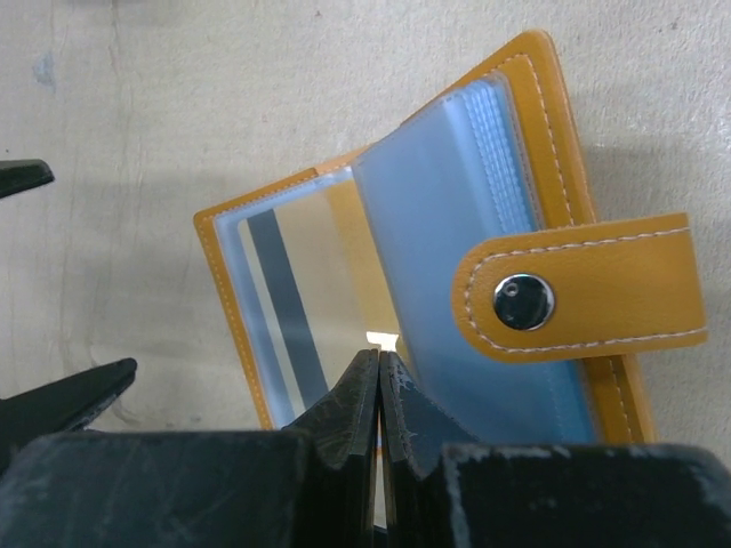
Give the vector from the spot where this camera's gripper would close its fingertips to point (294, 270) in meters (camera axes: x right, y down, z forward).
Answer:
(-0.029, -0.030, 0.026)

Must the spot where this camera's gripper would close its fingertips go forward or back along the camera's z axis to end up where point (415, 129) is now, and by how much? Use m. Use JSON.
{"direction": "back", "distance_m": 0.028}

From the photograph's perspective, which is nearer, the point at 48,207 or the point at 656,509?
the point at 656,509

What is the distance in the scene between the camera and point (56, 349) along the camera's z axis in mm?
269

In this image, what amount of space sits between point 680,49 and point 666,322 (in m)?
0.085

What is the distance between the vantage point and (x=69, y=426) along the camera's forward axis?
0.160 meters

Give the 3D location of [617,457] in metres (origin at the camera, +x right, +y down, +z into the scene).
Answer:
(0.017, 0.012, 0.032)

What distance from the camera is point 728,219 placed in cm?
12.0

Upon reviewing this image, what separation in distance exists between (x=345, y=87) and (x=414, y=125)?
5.4 cm

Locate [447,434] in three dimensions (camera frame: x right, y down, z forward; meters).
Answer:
(0.014, 0.027, 0.084)

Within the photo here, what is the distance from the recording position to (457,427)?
85 millimetres

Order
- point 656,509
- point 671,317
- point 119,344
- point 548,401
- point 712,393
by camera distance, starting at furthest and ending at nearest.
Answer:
point 119,344 → point 712,393 → point 548,401 → point 671,317 → point 656,509

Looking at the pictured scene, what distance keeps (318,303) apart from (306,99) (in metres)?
0.070

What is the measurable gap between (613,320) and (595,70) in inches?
3.36

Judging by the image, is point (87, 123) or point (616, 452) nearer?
point (616, 452)

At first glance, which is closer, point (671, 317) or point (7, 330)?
point (671, 317)

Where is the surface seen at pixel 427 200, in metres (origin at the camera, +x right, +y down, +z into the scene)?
(0.015, -0.018, 0.122)

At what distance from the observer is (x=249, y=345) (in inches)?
7.71

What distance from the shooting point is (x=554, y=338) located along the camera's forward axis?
76 millimetres

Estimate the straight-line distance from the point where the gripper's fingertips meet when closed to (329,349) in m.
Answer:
0.030

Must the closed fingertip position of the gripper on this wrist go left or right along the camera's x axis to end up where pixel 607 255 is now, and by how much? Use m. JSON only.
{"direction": "right", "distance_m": 0.032}

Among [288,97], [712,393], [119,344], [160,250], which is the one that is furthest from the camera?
[119,344]

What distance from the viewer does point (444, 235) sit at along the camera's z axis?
121 millimetres

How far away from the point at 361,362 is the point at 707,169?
0.330 feet

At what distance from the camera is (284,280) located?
17.7 centimetres

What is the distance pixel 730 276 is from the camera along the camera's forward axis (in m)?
0.122

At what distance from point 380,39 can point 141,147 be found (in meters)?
0.116
